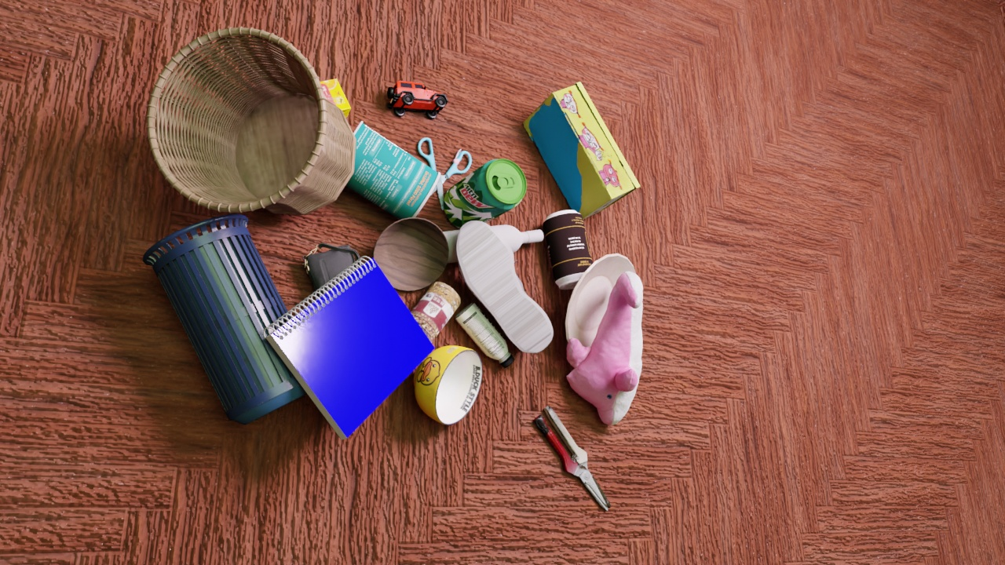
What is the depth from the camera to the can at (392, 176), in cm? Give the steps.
Edges: (354, 132), (434, 186)
Actual size across the line of sight ~ 15.2 cm
Size in pixels = sqrt((434 - 354)**2 + (186 - 132)**2) = 97 px
Focal length ~ 720 px
Depth = focal length * actual size / size in pixels = 720 * 15.2 / 97 = 112.8 cm
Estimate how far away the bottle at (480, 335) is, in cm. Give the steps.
Edges: (463, 309), (510, 365)
Actual size across the line of sight ~ 11.9 cm
Size in pixels = sqrt((510 - 463)**2 + (365 - 309)**2) = 73 px
Depth = focal length * actual size / size in pixels = 720 * 11.9 / 73 = 117.4 cm
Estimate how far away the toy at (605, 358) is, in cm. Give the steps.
Edges: (618, 278), (618, 422)
Actual size across the line of sight ~ 23.9 cm
Size in pixels = 422 - 278 = 144 px
Depth = focal length * actual size / size in pixels = 720 * 23.9 / 144 = 119.5 cm
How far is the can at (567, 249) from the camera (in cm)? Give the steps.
Edges: (555, 211), (572, 288)
Actual size across the line of sight ~ 13.8 cm
Size in pixels = sqrt((572 - 555)**2 + (288 - 211)**2) = 79 px
Depth = focal length * actual size / size in pixels = 720 * 13.8 / 79 = 125.8 cm
